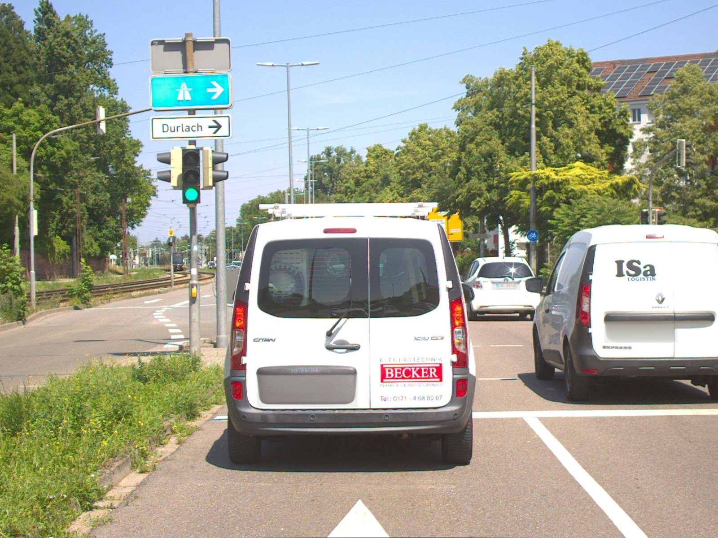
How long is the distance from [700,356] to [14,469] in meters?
7.66

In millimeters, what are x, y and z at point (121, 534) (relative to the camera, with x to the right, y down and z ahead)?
(-1290, 1435, 8383)

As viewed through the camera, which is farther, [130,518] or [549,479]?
[549,479]

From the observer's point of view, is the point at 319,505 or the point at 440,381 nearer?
the point at 319,505

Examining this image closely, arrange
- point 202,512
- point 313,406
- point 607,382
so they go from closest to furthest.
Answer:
point 202,512 → point 313,406 → point 607,382

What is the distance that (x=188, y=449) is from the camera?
12.2m

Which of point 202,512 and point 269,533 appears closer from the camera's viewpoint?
point 269,533

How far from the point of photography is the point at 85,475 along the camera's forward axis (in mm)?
8890

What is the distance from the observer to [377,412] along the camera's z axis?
33.3ft

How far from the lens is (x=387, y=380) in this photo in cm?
1018

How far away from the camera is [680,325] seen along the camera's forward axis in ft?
47.9

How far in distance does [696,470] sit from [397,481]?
2.18 m

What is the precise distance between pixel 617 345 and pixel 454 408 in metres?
4.88

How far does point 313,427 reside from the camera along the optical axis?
10.1 m

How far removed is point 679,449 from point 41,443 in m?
5.07

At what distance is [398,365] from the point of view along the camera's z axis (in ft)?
33.4

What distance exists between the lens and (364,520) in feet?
29.0

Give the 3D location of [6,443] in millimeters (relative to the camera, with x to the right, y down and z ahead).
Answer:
(-2413, 1190, 10573)

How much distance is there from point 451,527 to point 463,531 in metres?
0.23

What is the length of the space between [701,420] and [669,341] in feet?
3.68

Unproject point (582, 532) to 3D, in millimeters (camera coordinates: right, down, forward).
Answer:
(1242, 1459, 8545)

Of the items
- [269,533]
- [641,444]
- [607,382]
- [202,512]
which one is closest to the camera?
[269,533]

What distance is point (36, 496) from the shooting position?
8.24 metres
